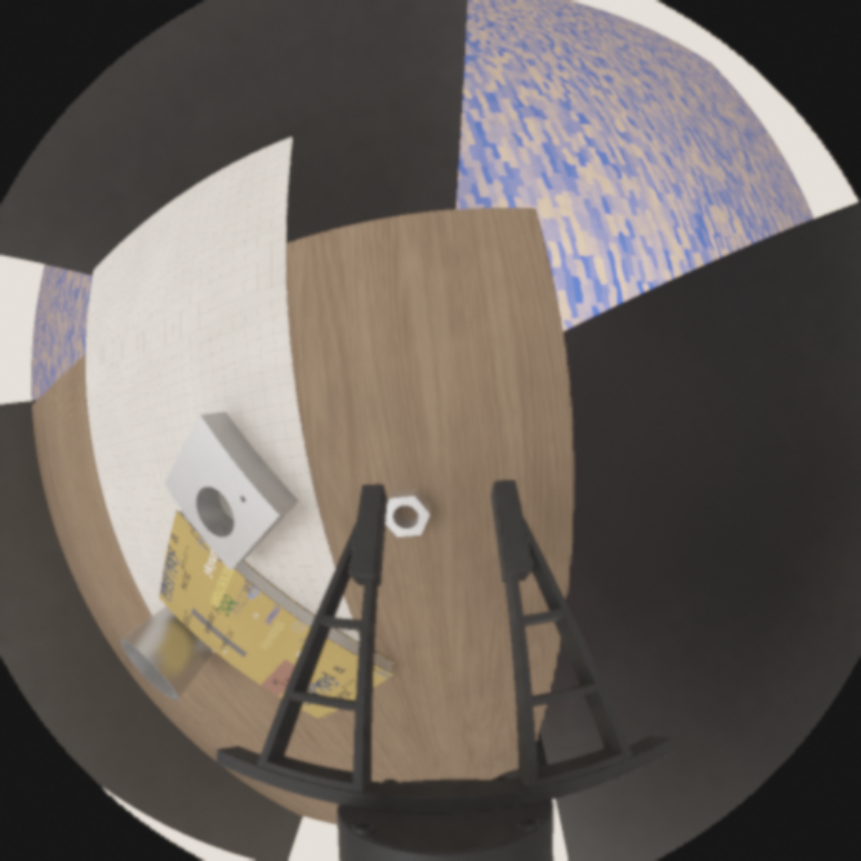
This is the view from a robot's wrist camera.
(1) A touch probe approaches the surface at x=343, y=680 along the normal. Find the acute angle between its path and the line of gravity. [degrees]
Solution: 0
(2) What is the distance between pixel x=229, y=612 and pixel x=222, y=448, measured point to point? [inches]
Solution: 6.5
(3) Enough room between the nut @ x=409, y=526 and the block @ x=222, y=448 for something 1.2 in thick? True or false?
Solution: True.
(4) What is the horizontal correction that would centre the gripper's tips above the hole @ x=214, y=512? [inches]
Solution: 6.4
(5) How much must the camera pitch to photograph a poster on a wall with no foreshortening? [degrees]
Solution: 82
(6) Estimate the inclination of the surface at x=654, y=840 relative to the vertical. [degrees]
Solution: 0
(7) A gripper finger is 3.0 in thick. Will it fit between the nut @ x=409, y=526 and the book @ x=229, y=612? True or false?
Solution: True.
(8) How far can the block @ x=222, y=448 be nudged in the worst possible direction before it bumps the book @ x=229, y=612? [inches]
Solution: 0.4
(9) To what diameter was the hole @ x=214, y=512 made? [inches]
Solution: 1.5
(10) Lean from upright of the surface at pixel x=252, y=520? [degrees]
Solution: 90
